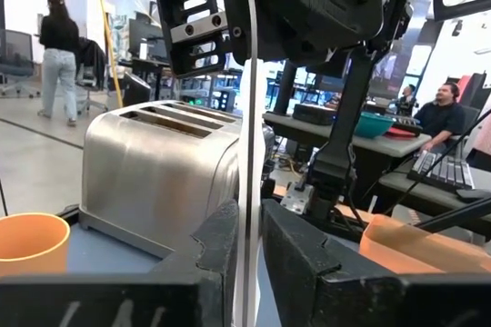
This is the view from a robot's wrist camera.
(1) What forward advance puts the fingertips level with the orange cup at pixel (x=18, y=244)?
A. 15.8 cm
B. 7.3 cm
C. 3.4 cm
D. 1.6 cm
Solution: A
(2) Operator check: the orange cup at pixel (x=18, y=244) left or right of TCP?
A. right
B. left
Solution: B
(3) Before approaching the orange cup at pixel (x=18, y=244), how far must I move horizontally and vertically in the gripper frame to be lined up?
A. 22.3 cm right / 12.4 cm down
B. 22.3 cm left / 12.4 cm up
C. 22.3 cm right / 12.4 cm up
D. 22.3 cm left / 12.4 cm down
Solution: D
